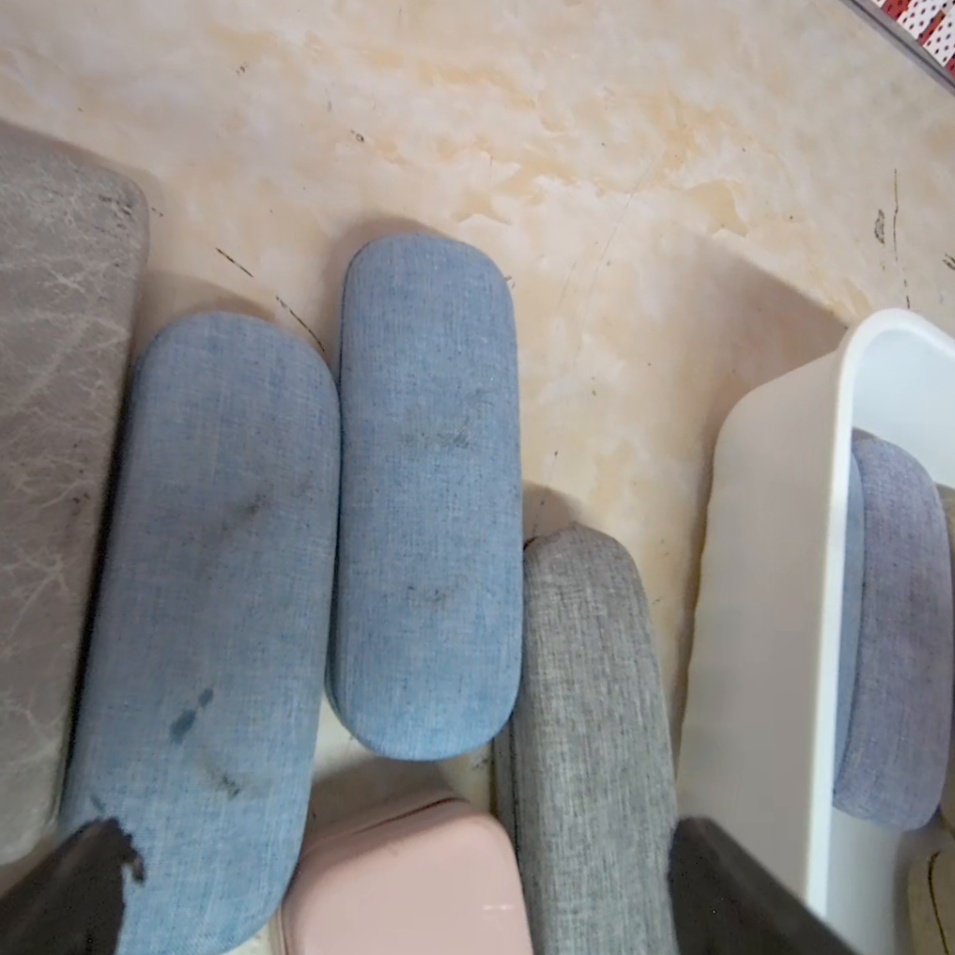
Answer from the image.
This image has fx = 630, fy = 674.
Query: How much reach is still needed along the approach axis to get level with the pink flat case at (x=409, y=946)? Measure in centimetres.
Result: Roughly 3.8cm.
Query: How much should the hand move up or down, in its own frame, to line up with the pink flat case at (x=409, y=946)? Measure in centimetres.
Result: Shift 8.9cm down.
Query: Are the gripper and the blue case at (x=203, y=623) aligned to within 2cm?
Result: No.
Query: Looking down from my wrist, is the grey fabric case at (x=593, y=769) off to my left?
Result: No.
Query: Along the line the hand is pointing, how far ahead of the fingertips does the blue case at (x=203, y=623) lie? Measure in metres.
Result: Around 0.063m to go.
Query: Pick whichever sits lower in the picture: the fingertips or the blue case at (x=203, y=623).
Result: In the picture, the fingertips appear lower than the blue case at (x=203, y=623).
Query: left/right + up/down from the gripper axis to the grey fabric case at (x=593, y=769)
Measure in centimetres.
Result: It's 6.3cm to the right and 7.0cm down.
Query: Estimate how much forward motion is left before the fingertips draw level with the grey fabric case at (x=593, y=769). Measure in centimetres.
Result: Roughly 7.6cm ahead of the tips.
